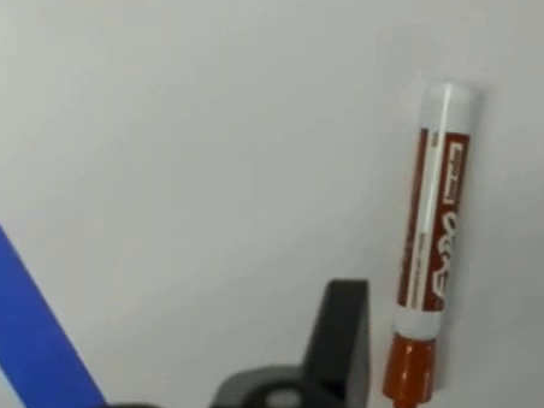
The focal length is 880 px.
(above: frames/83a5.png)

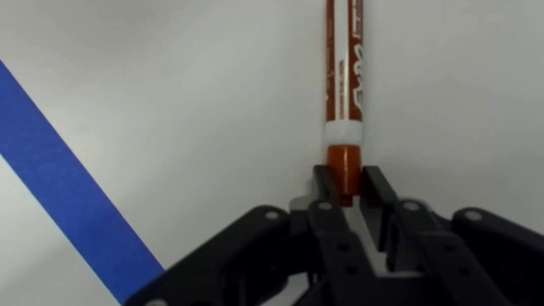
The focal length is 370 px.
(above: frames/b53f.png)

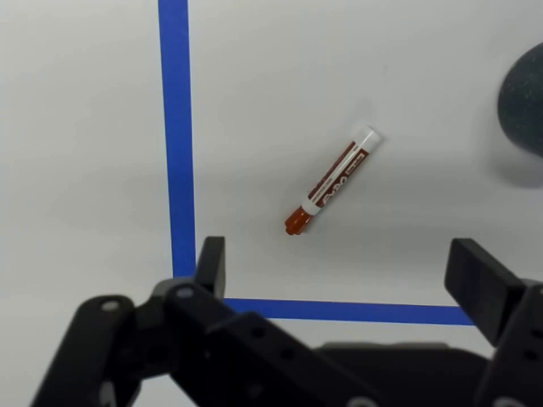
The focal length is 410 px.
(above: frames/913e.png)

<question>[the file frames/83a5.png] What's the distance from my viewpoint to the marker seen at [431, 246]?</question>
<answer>About 30.9 cm.</answer>
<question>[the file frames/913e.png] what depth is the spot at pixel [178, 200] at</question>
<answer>About 39.1 cm.</answer>
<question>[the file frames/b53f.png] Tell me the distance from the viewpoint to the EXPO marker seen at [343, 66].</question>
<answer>About 17.1 cm.</answer>
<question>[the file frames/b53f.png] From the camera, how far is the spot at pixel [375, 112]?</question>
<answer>About 19.3 cm.</answer>
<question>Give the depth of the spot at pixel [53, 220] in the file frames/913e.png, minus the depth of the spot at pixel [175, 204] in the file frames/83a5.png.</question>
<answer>7.8 cm.</answer>
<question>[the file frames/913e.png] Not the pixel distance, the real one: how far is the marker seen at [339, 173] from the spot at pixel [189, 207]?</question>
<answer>About 14.4 cm.</answer>
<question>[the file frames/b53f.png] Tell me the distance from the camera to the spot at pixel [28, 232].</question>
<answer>About 16.6 cm.</answer>
